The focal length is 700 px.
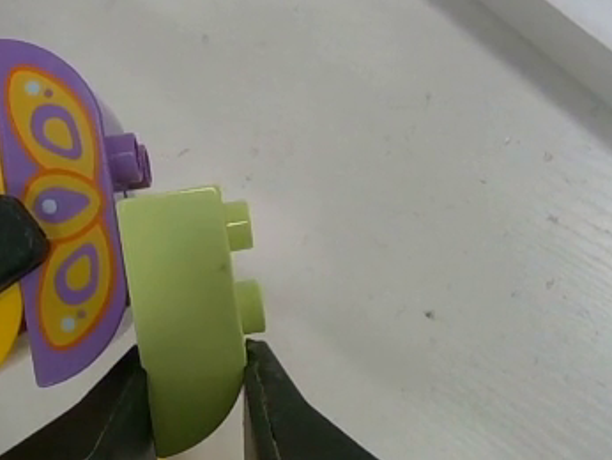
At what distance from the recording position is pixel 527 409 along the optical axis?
22.4cm

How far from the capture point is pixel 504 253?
0.762ft

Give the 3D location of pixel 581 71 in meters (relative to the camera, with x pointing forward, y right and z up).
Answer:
(0.224, 0.083, 0.048)

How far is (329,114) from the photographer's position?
25.5cm

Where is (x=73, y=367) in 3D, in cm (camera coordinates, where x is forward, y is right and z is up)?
(12.1, -4.2, -2.5)

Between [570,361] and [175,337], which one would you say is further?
[570,361]

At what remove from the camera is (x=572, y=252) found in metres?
0.23

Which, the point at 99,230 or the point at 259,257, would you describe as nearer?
the point at 99,230

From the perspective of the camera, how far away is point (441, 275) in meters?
0.24

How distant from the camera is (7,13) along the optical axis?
302mm

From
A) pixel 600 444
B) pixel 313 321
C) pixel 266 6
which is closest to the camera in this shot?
pixel 600 444

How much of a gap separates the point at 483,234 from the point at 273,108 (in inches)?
3.45

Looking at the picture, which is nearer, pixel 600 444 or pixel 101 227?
pixel 101 227

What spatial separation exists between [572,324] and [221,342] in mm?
138

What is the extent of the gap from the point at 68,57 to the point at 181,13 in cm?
5.4

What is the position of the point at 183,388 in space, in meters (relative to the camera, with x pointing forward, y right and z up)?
(0.125, -0.022, -0.029)

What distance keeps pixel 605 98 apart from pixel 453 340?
88 mm

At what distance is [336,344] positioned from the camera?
0.24 meters

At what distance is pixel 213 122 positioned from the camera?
26.7 centimetres

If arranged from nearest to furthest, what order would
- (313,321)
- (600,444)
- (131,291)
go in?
1. (131,291)
2. (600,444)
3. (313,321)

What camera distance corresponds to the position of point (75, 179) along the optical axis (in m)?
0.12

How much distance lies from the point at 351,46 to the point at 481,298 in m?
0.10

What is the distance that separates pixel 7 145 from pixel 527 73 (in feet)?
0.57
